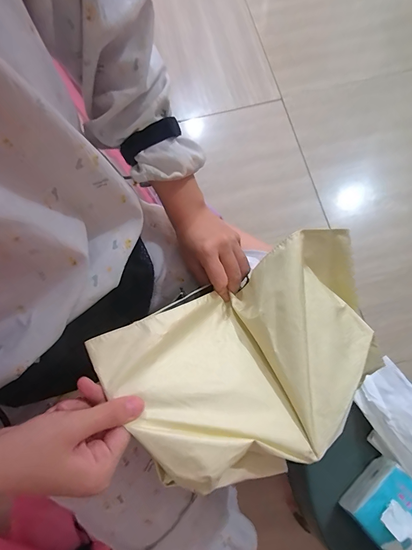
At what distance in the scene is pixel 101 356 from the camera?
0.28 metres

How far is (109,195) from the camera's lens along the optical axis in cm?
30.4

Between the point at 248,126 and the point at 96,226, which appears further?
the point at 248,126

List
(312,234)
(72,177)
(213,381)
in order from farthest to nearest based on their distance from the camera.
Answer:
(312,234) > (213,381) > (72,177)

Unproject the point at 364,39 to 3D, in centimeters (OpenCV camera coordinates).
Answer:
(67.9, -101.1, 136.0)

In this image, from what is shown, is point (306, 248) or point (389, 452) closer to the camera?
point (306, 248)

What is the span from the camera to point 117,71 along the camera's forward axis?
320 millimetres

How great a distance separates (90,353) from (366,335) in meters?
0.28

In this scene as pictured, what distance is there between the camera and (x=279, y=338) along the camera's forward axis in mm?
319

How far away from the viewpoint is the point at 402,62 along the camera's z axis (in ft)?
3.90

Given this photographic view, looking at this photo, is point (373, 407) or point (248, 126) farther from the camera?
point (248, 126)

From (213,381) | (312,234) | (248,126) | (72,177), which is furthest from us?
(248,126)

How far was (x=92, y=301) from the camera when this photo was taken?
315mm

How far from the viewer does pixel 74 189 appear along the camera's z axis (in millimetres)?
283

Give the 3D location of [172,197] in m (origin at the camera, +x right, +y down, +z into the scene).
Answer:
(-0.040, -0.093, 0.381)

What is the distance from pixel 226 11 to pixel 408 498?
1315mm

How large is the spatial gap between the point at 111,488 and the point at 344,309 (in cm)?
34.2

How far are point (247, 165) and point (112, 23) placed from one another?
659 millimetres

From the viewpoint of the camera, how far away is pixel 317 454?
295mm

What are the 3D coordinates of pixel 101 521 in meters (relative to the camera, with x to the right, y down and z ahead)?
(-0.128, 0.302, 0.389)

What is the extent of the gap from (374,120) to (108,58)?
0.96 meters

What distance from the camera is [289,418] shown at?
1.003 feet

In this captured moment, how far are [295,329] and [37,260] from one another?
24.7 centimetres
